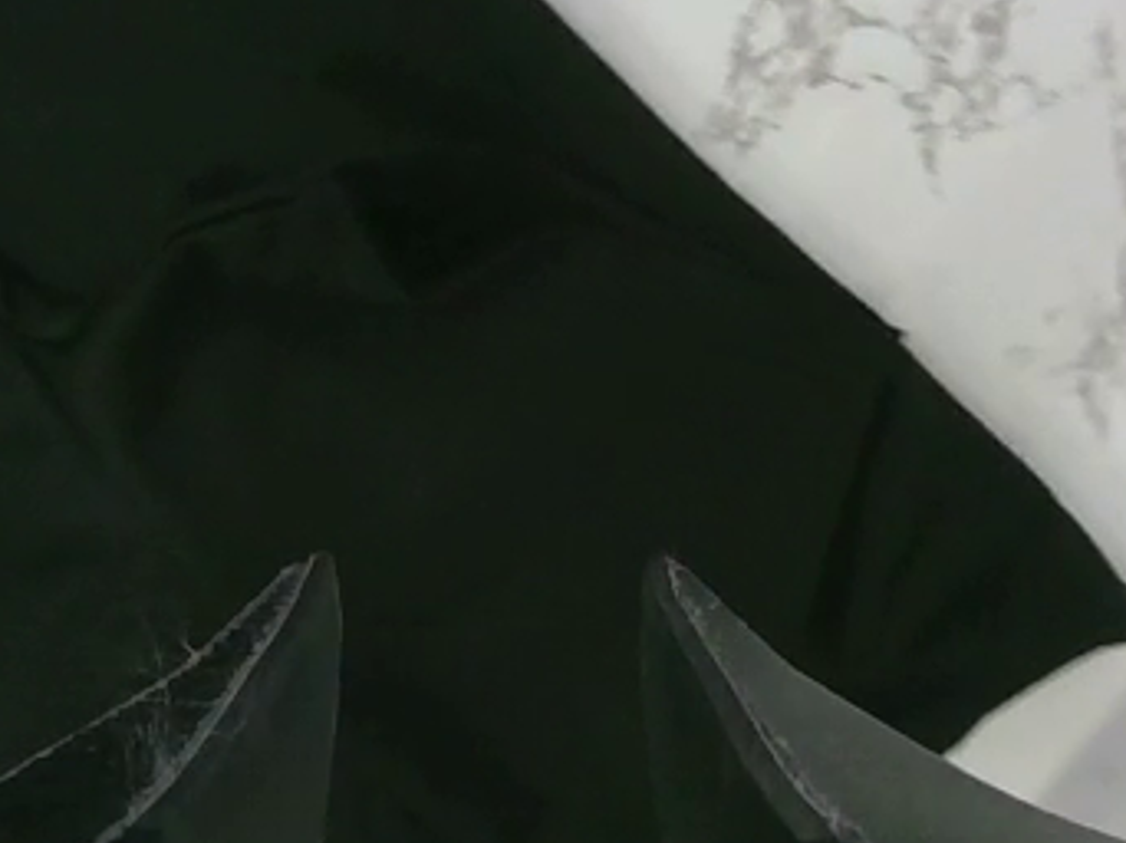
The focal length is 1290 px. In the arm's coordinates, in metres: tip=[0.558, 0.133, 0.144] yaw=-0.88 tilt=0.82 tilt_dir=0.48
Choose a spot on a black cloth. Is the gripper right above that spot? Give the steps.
Black cloth: at (31, 195)
Spot straight below the gripper: (369, 483)
Gap right in the image ≈ -0.065 m
Gap up in the image ≈ 0.059 m
Image right, in the arm's axes = (cos(yaw), sin(yaw)) = (cos(-0.88), sin(-0.88)) = (0.637, -0.771)
Image up, in the arm's axes = (-sin(yaw), cos(yaw)) = (0.771, 0.637)
Move = gap right * image right + gap up * image up = -0.065 * (0.637, -0.771) + 0.059 * (0.771, 0.637) = (0.004, 0.088) m
New position = tip + move = (0.558, 0.133) + (0.004, 0.088) = (0.562, 0.221) m
Distance to move = sqrt(0.004^2 + 0.088^2) = 0.088 m
Lined up (within 0.02 m)? 0.088 >= 0.02, so no
